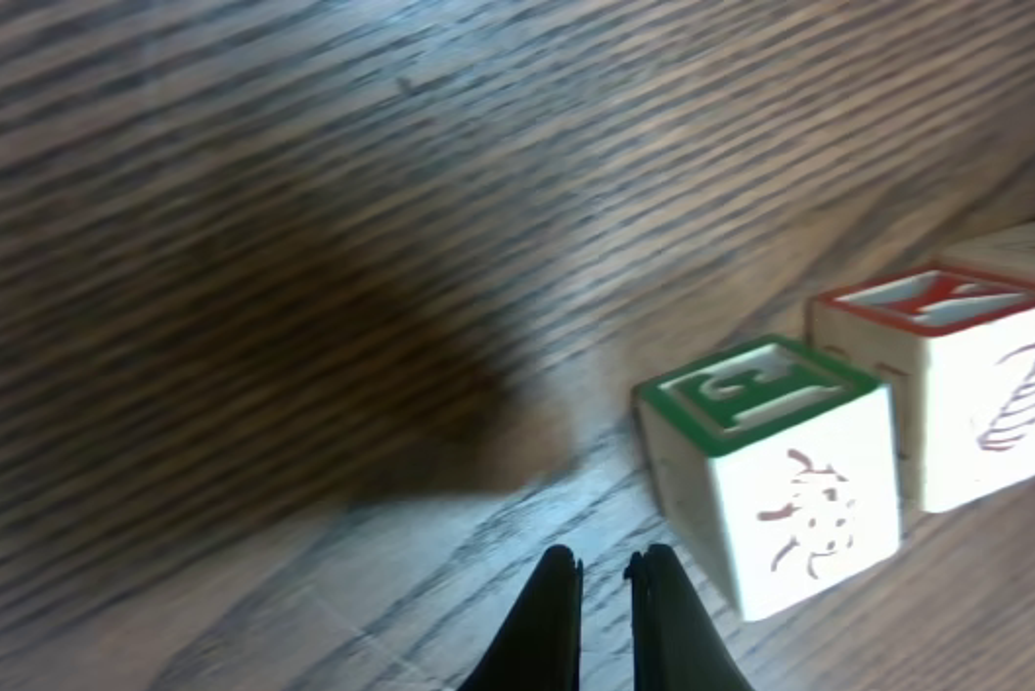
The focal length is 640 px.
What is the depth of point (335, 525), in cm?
10.3
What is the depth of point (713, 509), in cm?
9.0
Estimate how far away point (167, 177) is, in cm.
8.2
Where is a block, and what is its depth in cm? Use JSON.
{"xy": [765, 419], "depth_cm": 9.1}
